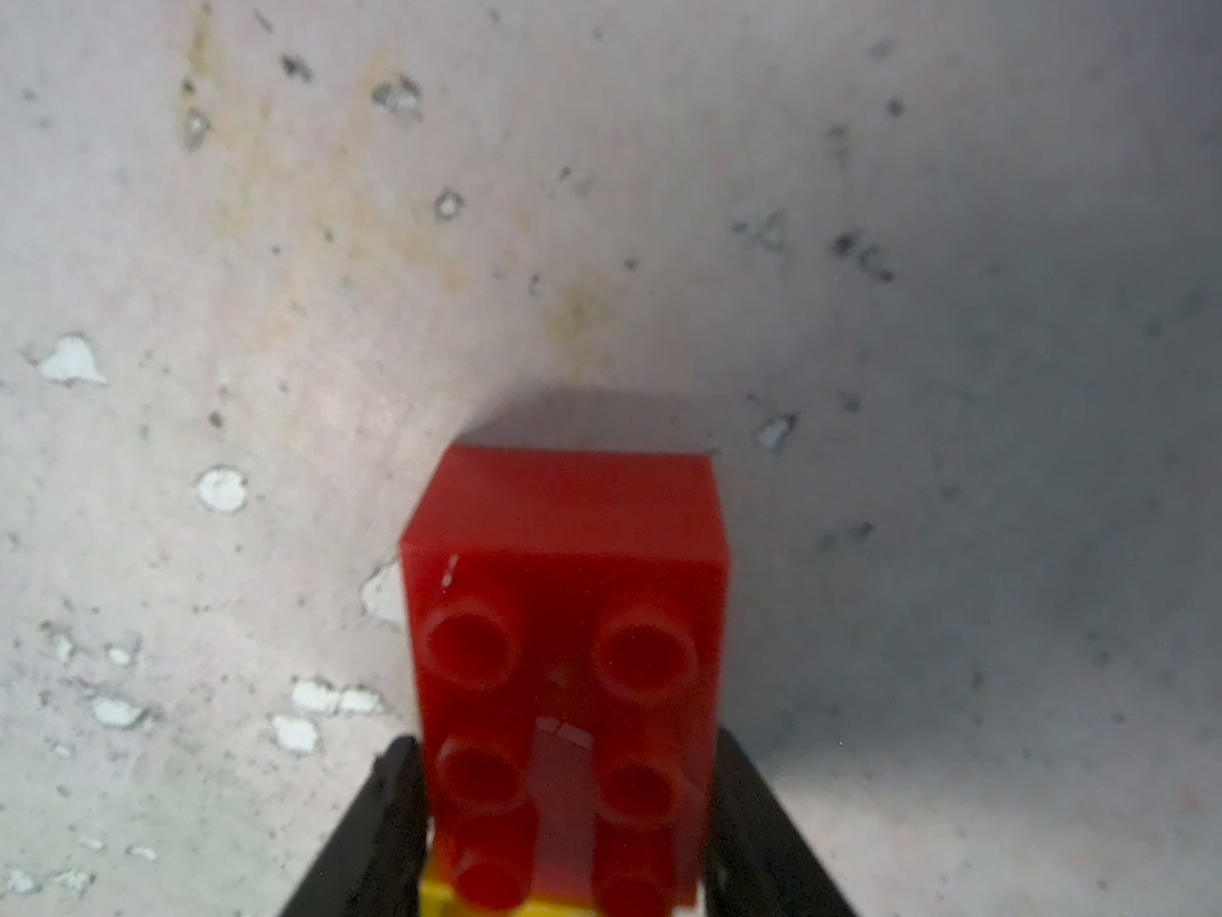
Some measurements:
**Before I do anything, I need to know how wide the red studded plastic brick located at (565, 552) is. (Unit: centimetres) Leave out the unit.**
3.0

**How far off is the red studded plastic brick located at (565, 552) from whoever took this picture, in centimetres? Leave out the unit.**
6.2

